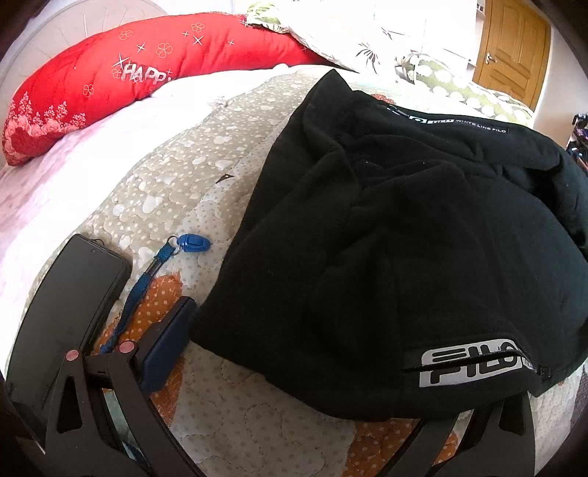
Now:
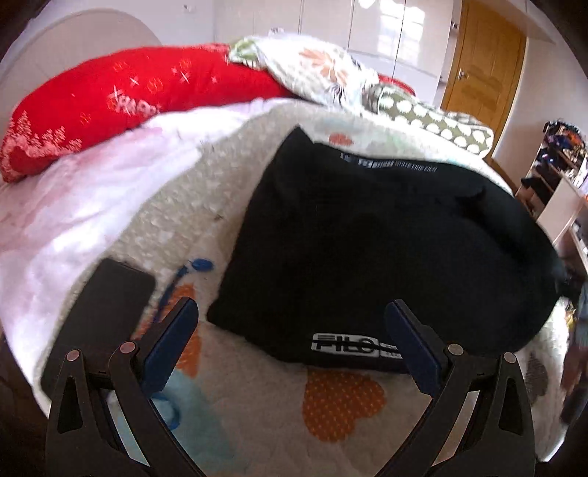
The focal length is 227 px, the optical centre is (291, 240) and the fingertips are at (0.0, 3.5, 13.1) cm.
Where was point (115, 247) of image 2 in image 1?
[92, 220]
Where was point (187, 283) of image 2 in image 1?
[171, 272]
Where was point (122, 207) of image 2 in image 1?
[111, 173]
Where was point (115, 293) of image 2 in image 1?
[78, 283]
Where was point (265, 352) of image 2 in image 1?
[289, 393]
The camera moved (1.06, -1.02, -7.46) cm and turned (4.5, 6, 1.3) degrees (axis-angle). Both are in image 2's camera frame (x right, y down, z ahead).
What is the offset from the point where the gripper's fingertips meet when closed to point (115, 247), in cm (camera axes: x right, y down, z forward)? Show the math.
Match in image 1: (92, 220)
Lens distortion: too large to triangulate
Estimated depth ≈ 19.4 cm
Right of the camera ≈ -19.2 cm
Down from the camera ≈ 0.8 cm
Offset = (right, down, depth) - fingertips = (-19.2, 0.8, 19.4) - (0.0, 3.5, 13.1) = (-19.2, -2.7, 6.3) cm
Would closing now pinch that exact spot? no
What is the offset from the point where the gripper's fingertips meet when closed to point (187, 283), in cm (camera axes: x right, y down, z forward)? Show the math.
Match in image 1: (171, 272)
Lens distortion: large, but it has little effect on this depth
With the camera's turn undone = (171, 272) rotated by (-4.5, -6, -1.3) degrees = (138, 296)
Disparity in x = 138 - 187 = -49 px
Pixels from centre = 138 - 291 = -153 px
Depth = (focal length · move right - pixels from centre · move ahead) / disparity = (227 · 1.06 - (-153) · (-7.46)) / (-49) = (240.62 - 1141.38) / (-49) = -900.76 / (-49) = 18.4 cm
Right of the camera ≈ -9.3 cm
Down from the camera ≈ 3.8 cm
Offset = (right, down, depth) - fingertips = (-9.3, 3.8, 18.4) - (0.0, 3.5, 13.1) = (-9.3, 0.3, 5.3) cm
Would closing now pinch that exact spot? no
